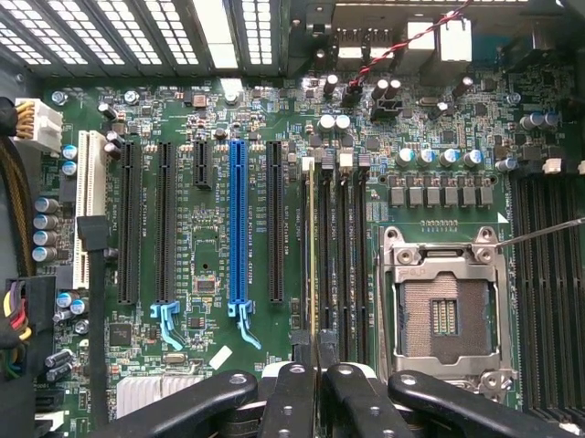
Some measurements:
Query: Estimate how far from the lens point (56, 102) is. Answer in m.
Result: 0.209 metres or so.
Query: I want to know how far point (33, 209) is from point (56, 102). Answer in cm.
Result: They're about 6.4 centimetres apart.
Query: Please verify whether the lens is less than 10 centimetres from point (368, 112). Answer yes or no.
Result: no
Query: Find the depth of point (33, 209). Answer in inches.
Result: Around 7.8 inches.
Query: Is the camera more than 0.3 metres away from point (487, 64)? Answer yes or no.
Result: no
